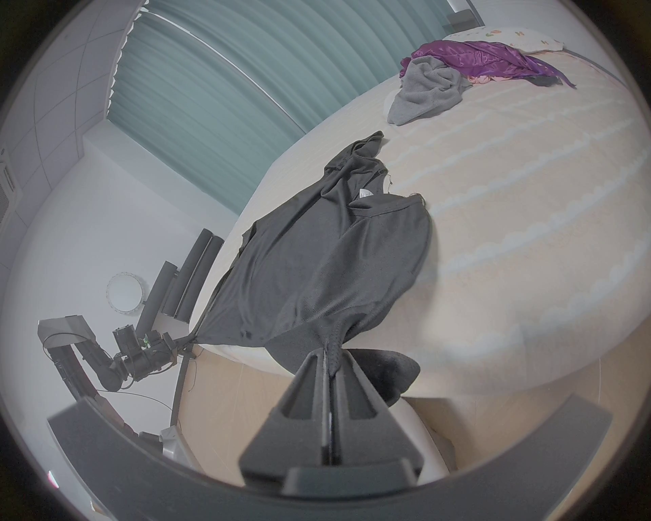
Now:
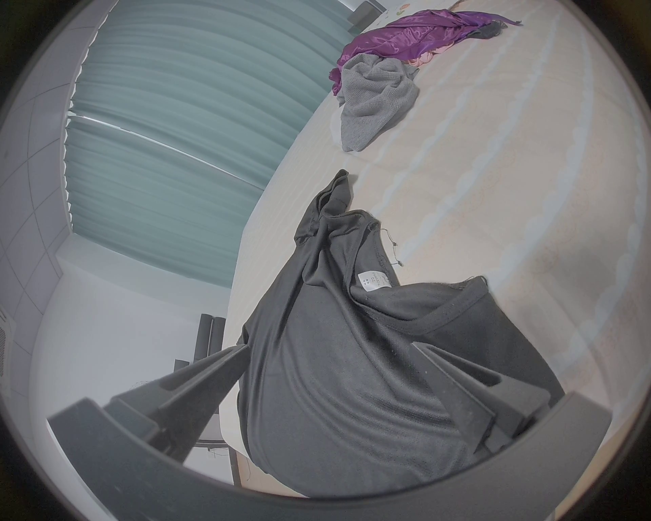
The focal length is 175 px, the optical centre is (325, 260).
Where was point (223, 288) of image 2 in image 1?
[232, 211]
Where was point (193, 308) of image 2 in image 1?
[198, 221]
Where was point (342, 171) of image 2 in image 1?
[379, 132]
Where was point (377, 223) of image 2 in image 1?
[386, 170]
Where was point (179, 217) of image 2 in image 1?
[217, 132]
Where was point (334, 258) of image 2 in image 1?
[348, 186]
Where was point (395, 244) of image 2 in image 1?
[391, 183]
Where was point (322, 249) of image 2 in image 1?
[342, 178]
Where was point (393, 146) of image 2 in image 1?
[420, 129]
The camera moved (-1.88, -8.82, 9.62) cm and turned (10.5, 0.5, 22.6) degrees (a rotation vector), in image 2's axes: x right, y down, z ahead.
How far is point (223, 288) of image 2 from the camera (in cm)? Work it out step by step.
In image 1: (232, 211)
Lens distortion: too large to triangulate
Depth ≈ 235.7 cm
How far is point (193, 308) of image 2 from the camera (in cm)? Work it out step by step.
In image 1: (198, 221)
Lens distortion: too large to triangulate
Depth ≈ 191.0 cm
